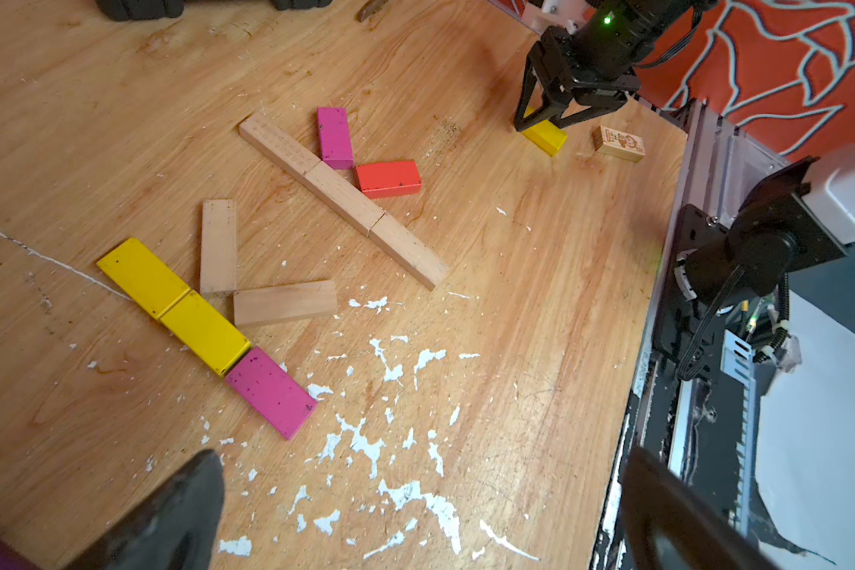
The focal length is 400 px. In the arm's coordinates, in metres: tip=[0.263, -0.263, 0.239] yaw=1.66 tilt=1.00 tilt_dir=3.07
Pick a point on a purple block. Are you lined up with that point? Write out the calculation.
Purple block: at (263, 383)
Going straight down, the gripper lands at: (345, 475)
Gap right in the image ~ -0.062 m
Gap up in the image ~ 0.054 m
Image right, in the arm's axes = (cos(yaw), sin(yaw)) = (cos(1.66), sin(1.66)) = (-0.089, 0.996)
Image up, in the arm's axes = (-sin(yaw), cos(yaw)) = (-0.996, -0.089)
Move = gap right * image right + gap up * image up = -0.062 * (-0.089, 0.996) + 0.054 * (-0.996, -0.089) = (-0.048, -0.067) m
Goal = tip + move = (0.263, -0.263) + (-0.048, -0.067) = (0.215, -0.330) m
Length of the move = sqrt((-0.048)**2 + (-0.067)**2) = 0.082 m
Lined up (within 0.02 m)? 0.082 >= 0.02, so no
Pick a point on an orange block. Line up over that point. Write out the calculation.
Orange block: at (386, 177)
Going straight down, the gripper lands at: (345, 475)
Gap right in the image ~ 0.016 m
Gap up in the image ~ 0.235 m
Image right, in the arm's axes = (cos(yaw), sin(yaw)) = (cos(1.66), sin(1.66)) = (-0.089, 0.996)
Image up, in the arm's axes = (-sin(yaw), cos(yaw)) = (-0.996, -0.089)
Move = gap right * image right + gap up * image up = 0.016 * (-0.089, 0.996) + 0.235 * (-0.996, -0.089) = (-0.235, -0.005) m
Goal = tip + move = (0.263, -0.263) + (-0.235, -0.005) = (0.028, -0.268) m
Length of the move = sqrt((-0.235)**2 + (-0.005)**2) = 0.235 m
Already lined up (within 0.02 m)? 0.235 >= 0.02, so no
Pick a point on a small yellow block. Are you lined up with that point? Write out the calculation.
Small yellow block: at (196, 321)
Going straight down, the gripper lands at: (345, 475)
Gap right in the image ~ -0.115 m
Gap up in the image ~ 0.091 m
Image right, in the arm's axes = (cos(yaw), sin(yaw)) = (cos(1.66), sin(1.66)) = (-0.089, 0.996)
Image up, in the arm's axes = (-sin(yaw), cos(yaw)) = (-0.996, -0.089)
Move = gap right * image right + gap up * image up = -0.115 * (-0.089, 0.996) + 0.091 * (-0.996, -0.089) = (-0.080, -0.123) m
Goal = tip + move = (0.263, -0.263) + (-0.080, -0.123) = (0.183, -0.386) m
Length of the move = sqrt((-0.080)**2 + (-0.123)**2) = 0.147 m
Lined up (within 0.02 m)? 0.147 >= 0.02, so no
